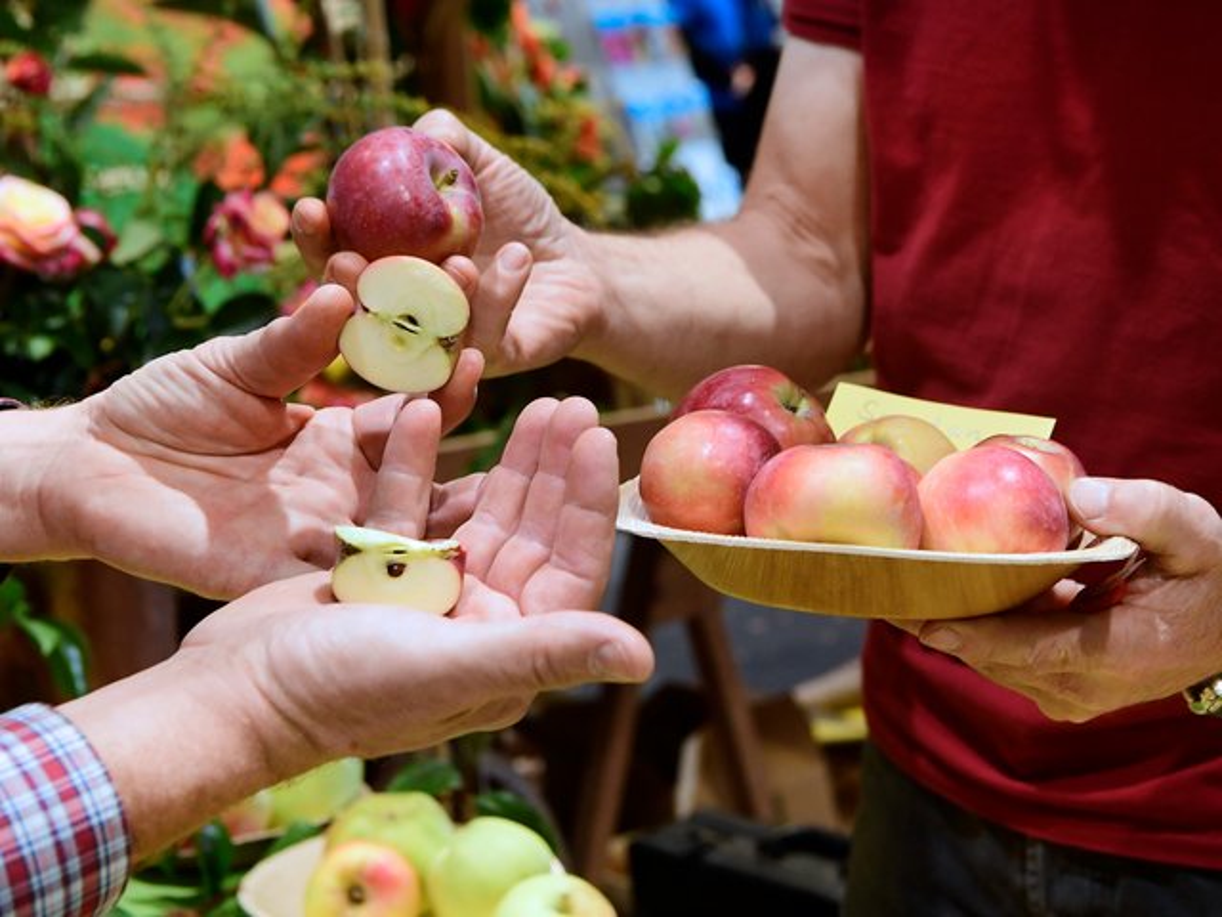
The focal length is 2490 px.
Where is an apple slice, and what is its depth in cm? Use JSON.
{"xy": [405, 325], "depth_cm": 112.4}
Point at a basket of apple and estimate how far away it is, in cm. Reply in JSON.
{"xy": [856, 507], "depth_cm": 109.5}
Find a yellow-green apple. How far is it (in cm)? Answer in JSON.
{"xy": [837, 497], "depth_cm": 109.8}
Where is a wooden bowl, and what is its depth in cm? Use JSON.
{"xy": [869, 570], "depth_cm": 104.7}
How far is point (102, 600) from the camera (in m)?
1.491
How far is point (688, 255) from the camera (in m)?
1.338
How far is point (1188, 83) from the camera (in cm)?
117.9
